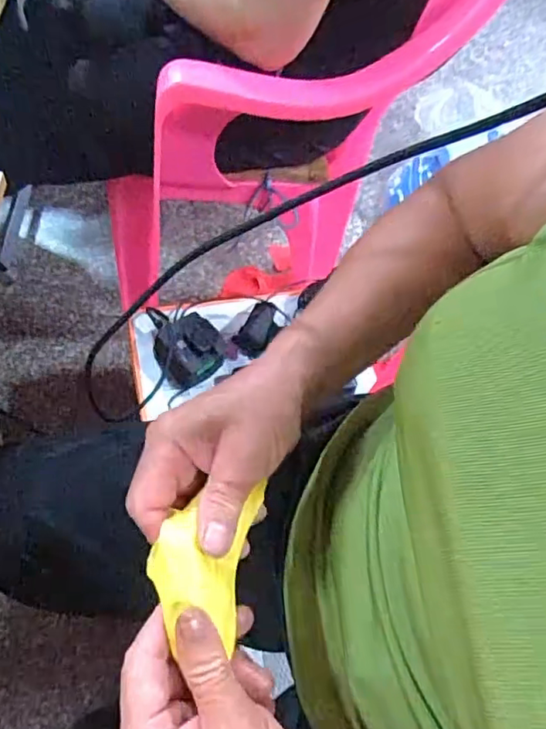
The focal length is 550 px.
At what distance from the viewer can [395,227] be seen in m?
0.374

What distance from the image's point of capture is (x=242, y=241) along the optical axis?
3.847ft

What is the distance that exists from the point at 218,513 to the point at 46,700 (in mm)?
614

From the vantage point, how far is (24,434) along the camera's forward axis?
2.832 feet

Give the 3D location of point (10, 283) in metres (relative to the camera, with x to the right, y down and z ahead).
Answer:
(-0.511, -0.158, 1.000)

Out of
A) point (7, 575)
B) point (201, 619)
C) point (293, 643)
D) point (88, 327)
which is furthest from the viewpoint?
point (88, 327)

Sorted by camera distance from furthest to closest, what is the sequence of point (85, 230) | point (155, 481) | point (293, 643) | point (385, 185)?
point (385, 185) → point (85, 230) → point (293, 643) → point (155, 481)

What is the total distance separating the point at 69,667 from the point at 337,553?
571mm

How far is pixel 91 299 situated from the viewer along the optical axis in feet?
3.356

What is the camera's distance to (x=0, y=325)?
0.948 meters

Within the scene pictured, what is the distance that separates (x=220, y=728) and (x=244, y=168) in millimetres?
684

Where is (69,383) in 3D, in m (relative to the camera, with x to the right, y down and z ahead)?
(-0.359, 0.032, 0.925)

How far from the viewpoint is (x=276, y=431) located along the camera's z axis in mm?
290

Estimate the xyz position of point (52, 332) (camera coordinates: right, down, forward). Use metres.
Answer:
(-0.411, -0.061, 0.968)

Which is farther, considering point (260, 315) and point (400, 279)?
point (260, 315)

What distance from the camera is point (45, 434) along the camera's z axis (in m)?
0.869

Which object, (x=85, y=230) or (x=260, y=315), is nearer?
(x=260, y=315)

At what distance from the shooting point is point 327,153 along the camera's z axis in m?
0.799

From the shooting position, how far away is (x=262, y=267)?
1.124 m

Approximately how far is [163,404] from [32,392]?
320 millimetres

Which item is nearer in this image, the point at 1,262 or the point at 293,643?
the point at 293,643

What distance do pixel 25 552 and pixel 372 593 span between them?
2.110ft

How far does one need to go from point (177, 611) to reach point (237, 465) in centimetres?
7.2
